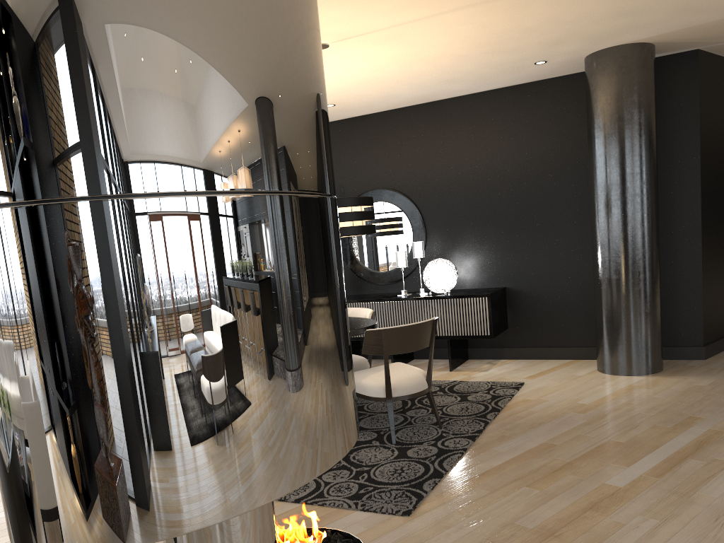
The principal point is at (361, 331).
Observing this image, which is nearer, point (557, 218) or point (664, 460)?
point (664, 460)

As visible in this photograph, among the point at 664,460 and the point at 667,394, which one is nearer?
the point at 664,460

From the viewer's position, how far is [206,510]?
1125mm

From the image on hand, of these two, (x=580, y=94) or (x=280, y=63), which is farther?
(x=580, y=94)

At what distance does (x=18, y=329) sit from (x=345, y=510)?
2.48 m

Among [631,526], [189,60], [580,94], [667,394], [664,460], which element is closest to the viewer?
[189,60]

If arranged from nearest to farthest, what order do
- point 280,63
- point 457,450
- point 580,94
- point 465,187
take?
point 280,63 < point 457,450 < point 580,94 < point 465,187

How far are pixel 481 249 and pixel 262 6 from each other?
5.53 meters

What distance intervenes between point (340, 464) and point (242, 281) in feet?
9.50

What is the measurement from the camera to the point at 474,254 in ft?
21.5

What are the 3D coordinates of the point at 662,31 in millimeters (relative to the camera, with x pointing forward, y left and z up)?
(4765, -2292, 2289)

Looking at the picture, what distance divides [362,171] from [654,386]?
12.4ft

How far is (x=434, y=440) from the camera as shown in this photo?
13.7 feet

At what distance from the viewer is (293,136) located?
1.26m

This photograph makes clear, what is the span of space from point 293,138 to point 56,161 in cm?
46

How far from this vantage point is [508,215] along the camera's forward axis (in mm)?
6328

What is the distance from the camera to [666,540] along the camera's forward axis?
8.71 feet

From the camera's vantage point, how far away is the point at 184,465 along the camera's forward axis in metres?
1.10

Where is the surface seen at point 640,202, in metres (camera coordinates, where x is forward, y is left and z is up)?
(5.19, -2.31, 1.07)

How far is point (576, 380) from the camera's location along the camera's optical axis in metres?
5.44

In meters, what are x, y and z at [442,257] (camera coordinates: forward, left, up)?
(6.71, -0.87, 0.79)

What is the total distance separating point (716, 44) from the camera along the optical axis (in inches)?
209

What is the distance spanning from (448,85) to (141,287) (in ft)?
17.8
